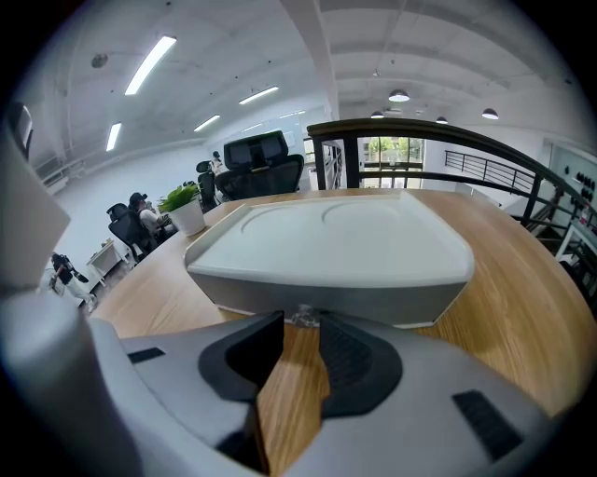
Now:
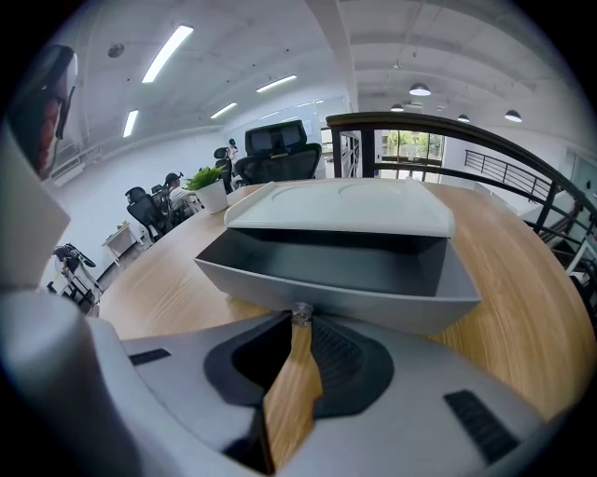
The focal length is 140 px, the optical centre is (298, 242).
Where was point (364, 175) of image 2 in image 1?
[348, 185]
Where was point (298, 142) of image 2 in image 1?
[279, 153]
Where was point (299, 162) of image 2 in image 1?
[282, 174]
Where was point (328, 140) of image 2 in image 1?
[311, 150]
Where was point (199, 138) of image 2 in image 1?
[183, 151]
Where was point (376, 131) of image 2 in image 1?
[358, 139]
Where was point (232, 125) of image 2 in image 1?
[216, 137]
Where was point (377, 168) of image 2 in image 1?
[361, 177]
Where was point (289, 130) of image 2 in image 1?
[269, 142]
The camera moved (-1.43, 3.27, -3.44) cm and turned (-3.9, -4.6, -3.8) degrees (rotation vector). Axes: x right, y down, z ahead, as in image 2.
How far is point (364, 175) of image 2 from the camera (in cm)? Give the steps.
Same point in image 1: (348, 185)
Lens distortion: too large to triangulate
Depth ≈ 62.6 cm
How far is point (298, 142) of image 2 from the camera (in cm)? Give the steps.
Same point in image 1: (279, 153)
Lens distortion: too large to triangulate
Depth ≈ 69.1 cm
